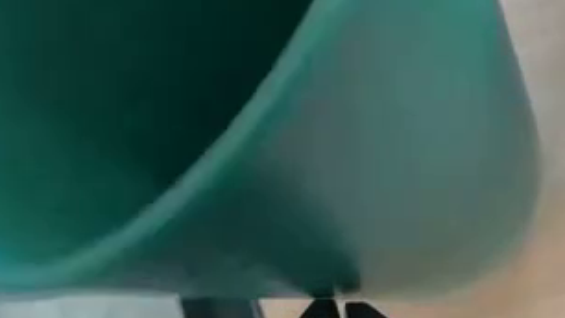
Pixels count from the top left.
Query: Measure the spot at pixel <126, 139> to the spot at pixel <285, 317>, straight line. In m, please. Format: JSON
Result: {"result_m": 0.093}
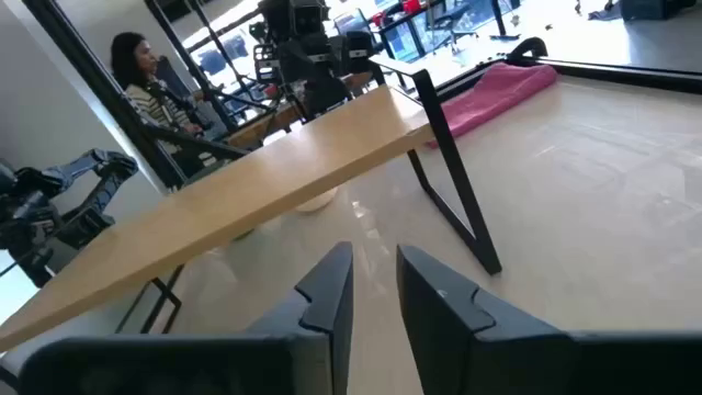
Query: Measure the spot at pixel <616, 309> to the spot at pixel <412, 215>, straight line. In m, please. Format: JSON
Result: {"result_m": 0.230}
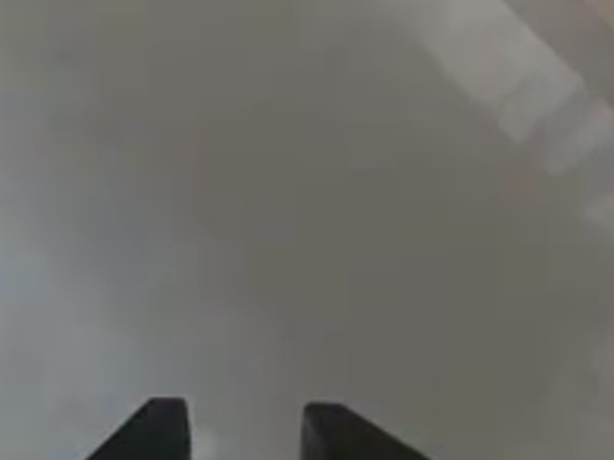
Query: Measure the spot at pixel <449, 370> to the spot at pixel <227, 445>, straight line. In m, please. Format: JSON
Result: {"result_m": 0.081}
